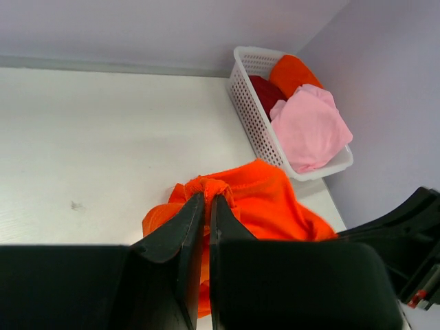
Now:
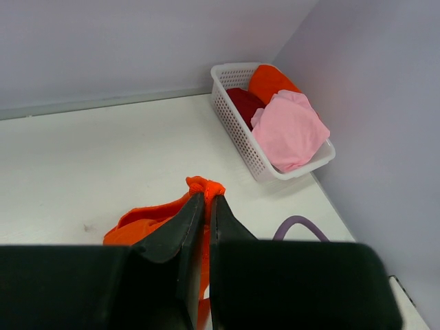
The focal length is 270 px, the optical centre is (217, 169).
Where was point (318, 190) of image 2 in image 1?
[328, 197]
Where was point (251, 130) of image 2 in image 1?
[270, 122]
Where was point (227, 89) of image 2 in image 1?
[248, 75]
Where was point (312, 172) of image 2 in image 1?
[324, 178]
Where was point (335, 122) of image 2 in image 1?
[357, 127]
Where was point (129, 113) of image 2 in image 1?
[138, 84]
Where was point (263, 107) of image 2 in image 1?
[285, 99]
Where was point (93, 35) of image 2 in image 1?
out of view
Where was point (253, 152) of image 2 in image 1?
[269, 146]
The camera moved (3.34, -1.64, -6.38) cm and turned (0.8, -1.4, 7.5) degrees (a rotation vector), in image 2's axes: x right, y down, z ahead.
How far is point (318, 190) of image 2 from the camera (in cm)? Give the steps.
In image 1: (328, 197)
Lens distortion: small
Without the rotation = (328, 197) rotated by (-0.8, 1.4, -7.5) degrees = (339, 186)
Parallax in x = 339 - 318 = 21 px
Pixels from centre = 339 - 217 = 122 px
Depth = (focal length · move right - pixels from centre · move ahead) / parallax = (270 · 3.34 - 122 · (-6.38)) / 21 = (901.8 - (-778.36)) / 21 = 1680.16 / 21 = 80.0 cm
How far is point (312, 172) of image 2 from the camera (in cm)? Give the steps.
In image 1: (324, 178)
Lens distortion: small
Without the rotation = (324, 178) rotated by (-0.8, 1.4, -7.5) degrees = (332, 167)
Parallax in x = 332 - 312 = 20 px
Pixels from centre = 332 - 217 = 115 px
Depth = (focal length · move right - pixels from centre · move ahead) / parallax = (270 · 3.34 - 115 · (-6.38)) / 20 = (901.8 - (-733.7)) / 20 = 1635.5 / 20 = 81.8 cm
